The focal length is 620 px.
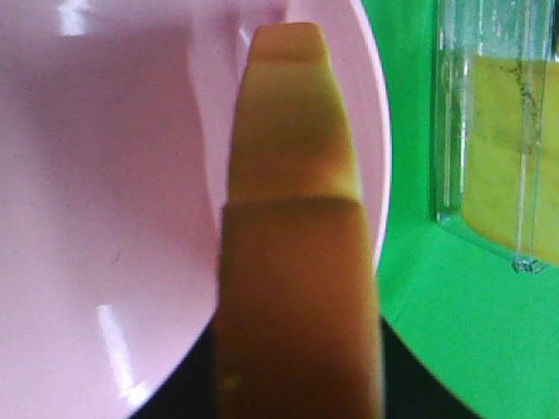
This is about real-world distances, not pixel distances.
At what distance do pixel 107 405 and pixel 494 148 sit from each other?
17.3cm

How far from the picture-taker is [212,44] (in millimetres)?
176

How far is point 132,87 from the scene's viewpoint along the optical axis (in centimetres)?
16.5

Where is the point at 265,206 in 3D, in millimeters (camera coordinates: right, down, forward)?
(-2, 0, 75)

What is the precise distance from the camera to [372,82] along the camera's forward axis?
0.631 ft

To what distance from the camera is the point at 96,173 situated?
6.54 inches

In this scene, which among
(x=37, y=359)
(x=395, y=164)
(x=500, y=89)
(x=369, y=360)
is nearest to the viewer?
(x=369, y=360)

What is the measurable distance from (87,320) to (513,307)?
0.921 feet

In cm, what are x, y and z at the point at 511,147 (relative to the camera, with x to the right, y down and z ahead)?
(9.2, -2.5, 24.3)

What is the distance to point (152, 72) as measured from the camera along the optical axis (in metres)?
0.168

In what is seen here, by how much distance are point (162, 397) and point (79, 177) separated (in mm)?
93

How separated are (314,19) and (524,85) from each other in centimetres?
9.6

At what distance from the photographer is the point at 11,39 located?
0.143m

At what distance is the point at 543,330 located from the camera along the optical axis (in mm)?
418

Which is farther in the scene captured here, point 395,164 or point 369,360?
point 395,164

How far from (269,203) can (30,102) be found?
0.322 ft

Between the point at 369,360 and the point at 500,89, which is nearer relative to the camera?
the point at 369,360

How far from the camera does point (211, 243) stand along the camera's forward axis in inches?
7.79

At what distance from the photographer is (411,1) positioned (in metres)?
0.240

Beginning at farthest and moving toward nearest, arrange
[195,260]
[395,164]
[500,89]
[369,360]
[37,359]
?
1. [395,164]
2. [500,89]
3. [195,260]
4. [37,359]
5. [369,360]

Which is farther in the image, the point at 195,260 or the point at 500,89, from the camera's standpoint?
the point at 500,89

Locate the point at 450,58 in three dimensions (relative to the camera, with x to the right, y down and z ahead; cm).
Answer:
(7.1, -6.3, 25.6)

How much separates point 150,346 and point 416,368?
0.117 metres
